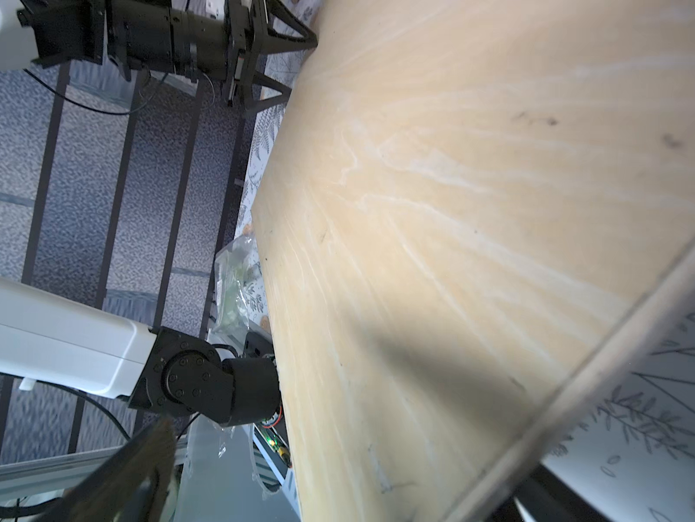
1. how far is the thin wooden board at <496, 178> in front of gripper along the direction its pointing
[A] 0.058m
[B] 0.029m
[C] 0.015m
C
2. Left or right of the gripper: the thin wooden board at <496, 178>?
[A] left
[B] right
B
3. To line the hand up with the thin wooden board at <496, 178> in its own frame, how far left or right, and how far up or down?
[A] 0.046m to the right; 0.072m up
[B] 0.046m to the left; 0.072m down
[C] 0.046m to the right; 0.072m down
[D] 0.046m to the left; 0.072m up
A
